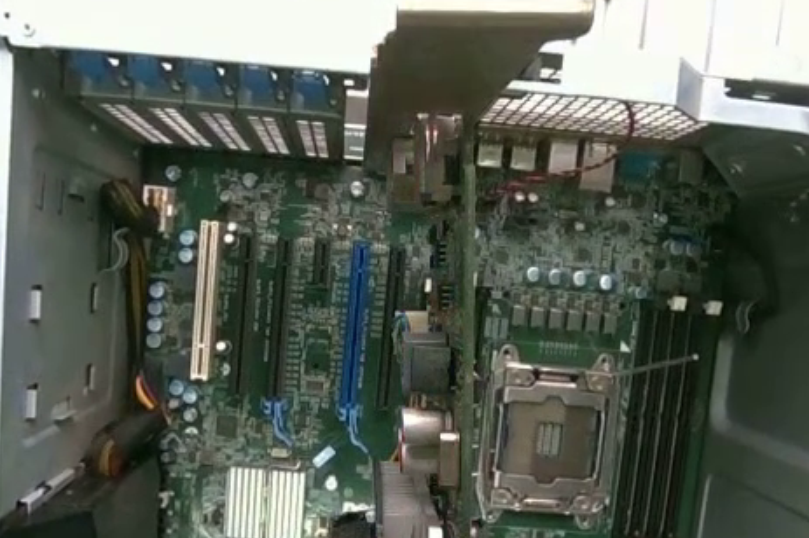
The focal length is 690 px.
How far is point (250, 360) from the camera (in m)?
0.38
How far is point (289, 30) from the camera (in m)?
0.23
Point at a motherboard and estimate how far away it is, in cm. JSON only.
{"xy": [318, 299], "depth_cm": 38.3}
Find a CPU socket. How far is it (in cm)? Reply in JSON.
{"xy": [547, 448], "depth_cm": 39.2}
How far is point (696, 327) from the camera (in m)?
0.39
